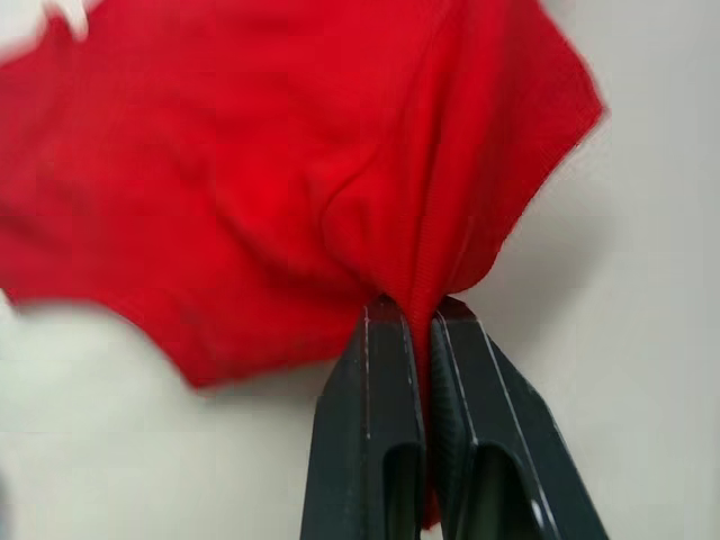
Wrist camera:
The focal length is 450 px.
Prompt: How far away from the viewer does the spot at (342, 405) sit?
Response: The depth is 6.4 cm.

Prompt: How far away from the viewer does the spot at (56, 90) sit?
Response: The depth is 24.2 cm.

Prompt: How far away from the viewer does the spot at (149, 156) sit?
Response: The depth is 20.5 cm.

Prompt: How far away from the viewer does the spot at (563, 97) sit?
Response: The depth is 9.3 cm.

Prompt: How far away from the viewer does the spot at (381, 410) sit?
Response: The depth is 6.1 cm.

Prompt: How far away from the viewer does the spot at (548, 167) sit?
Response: The depth is 9.4 cm.

